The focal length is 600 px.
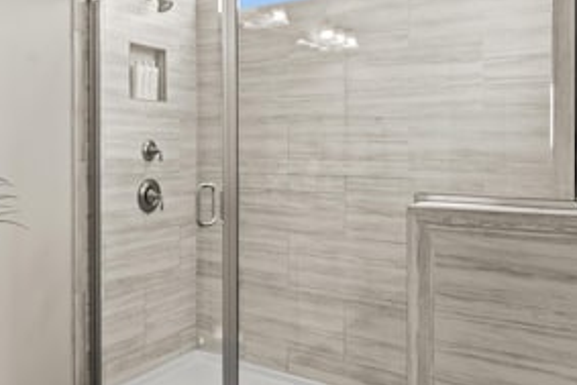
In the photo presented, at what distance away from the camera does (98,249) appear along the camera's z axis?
8.73ft

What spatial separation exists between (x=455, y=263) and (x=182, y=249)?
1.29 meters

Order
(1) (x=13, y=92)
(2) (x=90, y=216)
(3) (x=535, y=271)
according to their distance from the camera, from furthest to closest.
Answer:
(2) (x=90, y=216) → (1) (x=13, y=92) → (3) (x=535, y=271)

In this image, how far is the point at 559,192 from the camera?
1.94 meters

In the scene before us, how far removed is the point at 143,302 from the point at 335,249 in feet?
2.91

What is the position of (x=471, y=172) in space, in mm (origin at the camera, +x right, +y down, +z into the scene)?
(586, -78, 2182)

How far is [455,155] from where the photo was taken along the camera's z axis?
7.31 ft

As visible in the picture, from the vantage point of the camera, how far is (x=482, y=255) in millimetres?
1681

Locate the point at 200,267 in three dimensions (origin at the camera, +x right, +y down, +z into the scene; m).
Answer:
(-0.38, 0.32, 2.58)

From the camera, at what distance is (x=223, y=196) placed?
246 cm

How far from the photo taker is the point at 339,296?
2.75 m

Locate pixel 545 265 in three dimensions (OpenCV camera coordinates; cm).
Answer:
(59, 17, 163)

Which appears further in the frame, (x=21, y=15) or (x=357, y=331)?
(x=357, y=331)

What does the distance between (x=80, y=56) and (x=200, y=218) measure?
2.98ft

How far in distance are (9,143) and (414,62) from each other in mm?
1574

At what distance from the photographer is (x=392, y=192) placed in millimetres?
2496

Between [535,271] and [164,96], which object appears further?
[164,96]

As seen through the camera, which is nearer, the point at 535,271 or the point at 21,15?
the point at 535,271

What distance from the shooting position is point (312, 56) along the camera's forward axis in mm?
2478

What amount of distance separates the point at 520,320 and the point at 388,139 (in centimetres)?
93

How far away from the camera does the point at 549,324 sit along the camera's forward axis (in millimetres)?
1636

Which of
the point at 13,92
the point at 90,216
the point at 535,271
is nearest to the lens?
the point at 535,271

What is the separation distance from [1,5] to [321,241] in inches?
64.7
